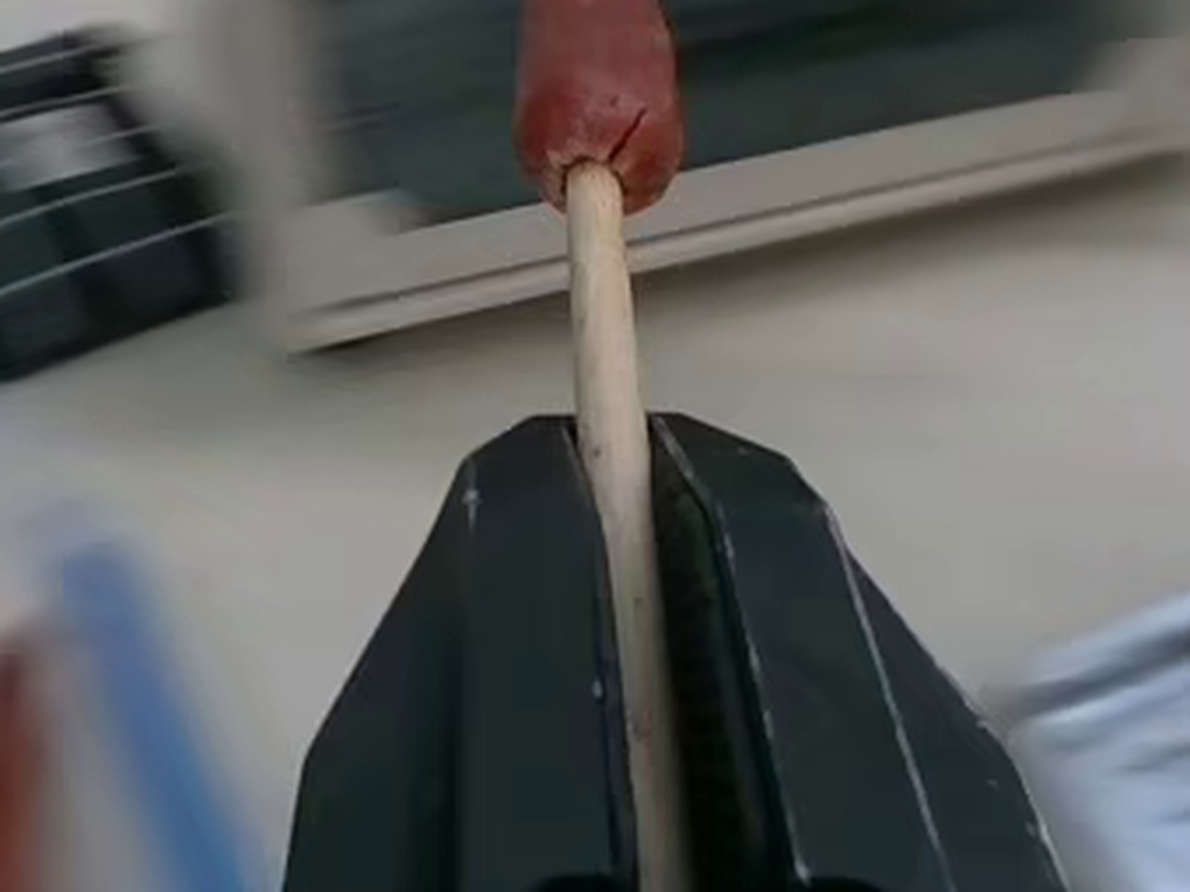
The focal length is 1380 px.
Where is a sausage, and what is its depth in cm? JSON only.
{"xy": [600, 96], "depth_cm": 12.8}
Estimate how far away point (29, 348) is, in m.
0.395
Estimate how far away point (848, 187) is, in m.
0.370
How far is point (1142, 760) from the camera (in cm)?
25.7
